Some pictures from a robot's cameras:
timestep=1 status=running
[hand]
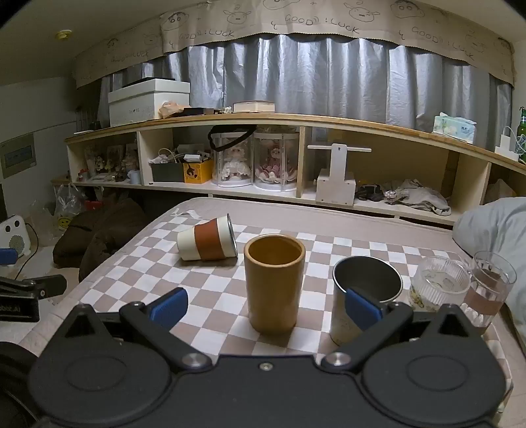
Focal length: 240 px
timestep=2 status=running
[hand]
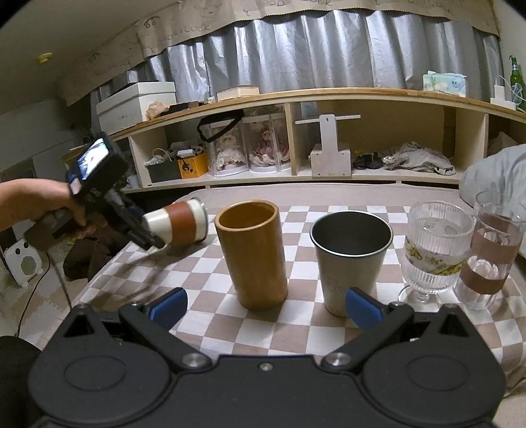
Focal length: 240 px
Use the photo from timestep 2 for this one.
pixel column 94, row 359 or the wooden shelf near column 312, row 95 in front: pixel column 94, row 359
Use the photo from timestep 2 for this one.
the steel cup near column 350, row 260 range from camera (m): 0.206
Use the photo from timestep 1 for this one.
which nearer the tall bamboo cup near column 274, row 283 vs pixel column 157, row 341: pixel column 157, row 341
